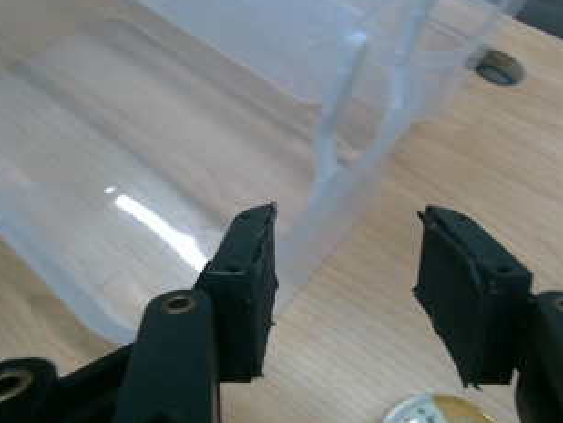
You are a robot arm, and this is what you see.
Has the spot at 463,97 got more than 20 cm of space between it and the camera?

Yes.

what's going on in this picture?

an open black gripper is over a light wood table with clear plastic containers on it and a round white and gold item partly in view at the bottom.

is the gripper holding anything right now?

no, nothing between the jaws

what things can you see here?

clear plastic containers, wooden table, black gripper jaws, round white and gold item, hole in the table

